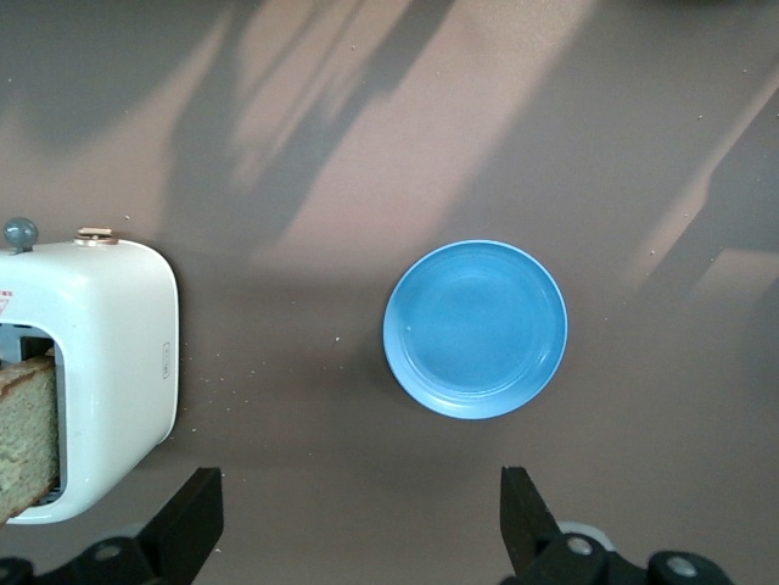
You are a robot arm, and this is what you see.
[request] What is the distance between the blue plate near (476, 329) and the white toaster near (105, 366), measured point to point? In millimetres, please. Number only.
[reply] 359
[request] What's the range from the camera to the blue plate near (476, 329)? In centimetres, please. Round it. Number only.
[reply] 53
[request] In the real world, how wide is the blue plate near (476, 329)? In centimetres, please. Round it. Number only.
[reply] 20
